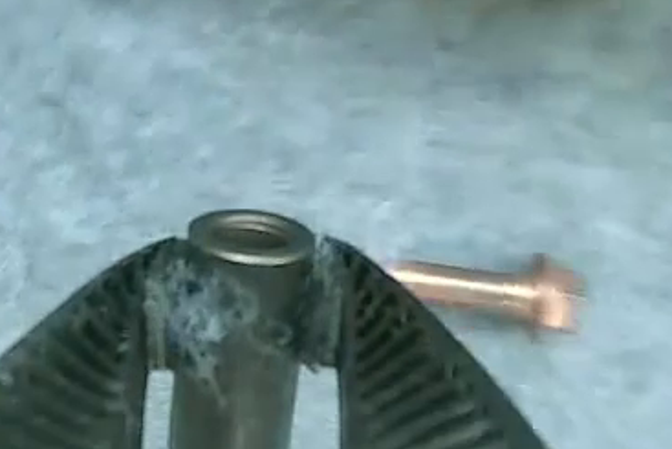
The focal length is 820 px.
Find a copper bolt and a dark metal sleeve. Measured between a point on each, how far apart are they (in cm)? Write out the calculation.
Copper bolt: at (484, 292), depth ~ 19.7 cm
Dark metal sleeve: at (237, 371), depth ~ 10.8 cm
Gap in the image plane ~ 5.4 cm
Depth gap = 19.7 - 10.8 = 8.9 cm
Straight-line distance = sqrt(gap in the image plane**2 + depth gap**2) = sqrt(5.4**2 + 8.9**2) = 10.4 cm
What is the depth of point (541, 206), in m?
0.198
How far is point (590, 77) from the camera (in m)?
0.190
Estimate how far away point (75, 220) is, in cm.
21.1
